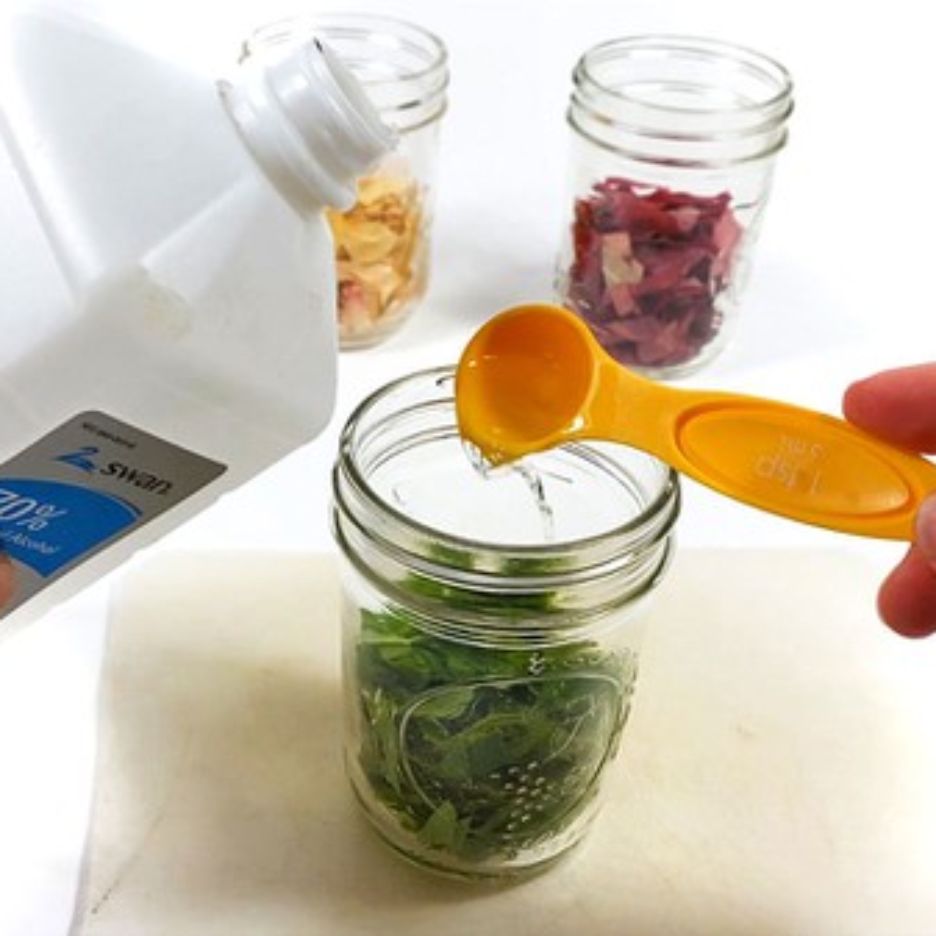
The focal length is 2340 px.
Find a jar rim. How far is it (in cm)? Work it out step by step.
Pixel: (526, 554)
Opposite edges: (340, 448), (659, 540)
Apparent span = √((659 - 340)² + (540 - 448)²) = 332 px
True span ≈ 6.9 cm
Depth = focal length × true span / apparent span = 2340 × 6.9 / 332 = 48.6 cm
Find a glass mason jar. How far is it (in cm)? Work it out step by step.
Pixel: (490, 631)
Opposite edges: (451, 370), (490, 876)
Apparent span = √((490 - 451)² + (876 - 370)²) = 508 px
True span ≈ 10.9 cm
Depth = focal length × true span / apparent span = 2340 × 10.9 / 508 = 50.2 cm
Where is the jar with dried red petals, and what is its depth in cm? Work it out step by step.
Pixel: (667, 193)
Opposite edges: (642, 370), (690, 37)
Apparent span = √((690 - 642)² + (370 - 37)²) = 336 px
True span ≈ 9.8 cm
Depth = focal length × true span / apparent span = 2340 × 9.8 / 336 = 68.2 cm
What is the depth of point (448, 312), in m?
0.722
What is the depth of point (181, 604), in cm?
60.4
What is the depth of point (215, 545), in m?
0.626
